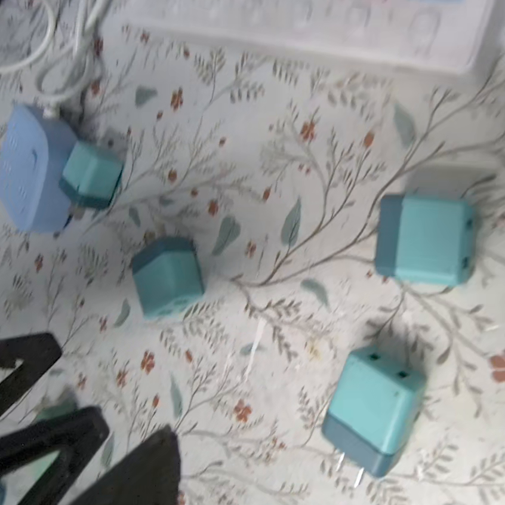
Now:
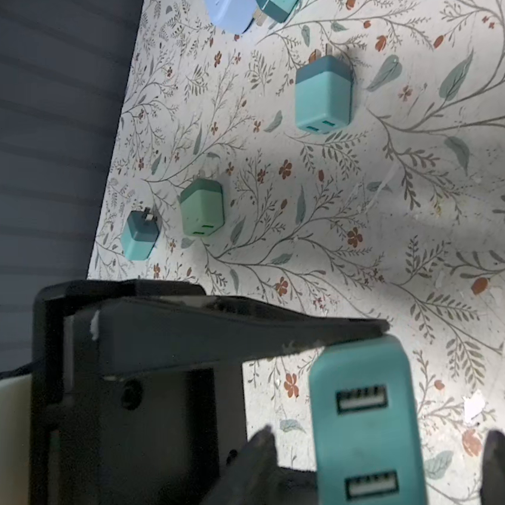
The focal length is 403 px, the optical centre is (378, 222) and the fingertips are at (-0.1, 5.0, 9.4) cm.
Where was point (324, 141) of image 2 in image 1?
[182, 318]
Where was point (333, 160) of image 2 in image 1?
[197, 336]
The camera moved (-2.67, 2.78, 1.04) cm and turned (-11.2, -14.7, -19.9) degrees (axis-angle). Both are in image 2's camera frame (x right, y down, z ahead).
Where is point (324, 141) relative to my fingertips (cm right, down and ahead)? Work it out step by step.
Same point in image 1: (182, 318)
Lens distortion: small, but non-square pixels can throw off triangulation
Estimated depth ≈ 32.9 cm
Right of the camera ≈ -4.4 cm
Down from the camera ≈ -6.2 cm
Offset = (right, down, depth) − fingertips = (-4.4, -6.2, 32.9) − (-0.1, 5.0, 9.4) = (-4.3, -11.2, 23.5) cm
Between the fingers? no
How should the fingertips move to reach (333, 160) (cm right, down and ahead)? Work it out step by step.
Same point in image 1: (197, 336)
Lens distortion: small, but non-square pixels can throw off triangulation
Estimated depth ≈ 31.9 cm
Right of the camera ≈ -3.6 cm
Down from the camera ≈ -4.6 cm
Offset = (right, down, depth) − fingertips = (-3.6, -4.6, 31.9) − (-0.1, 5.0, 9.4) = (-3.5, -9.6, 22.5) cm
Between the fingers? no
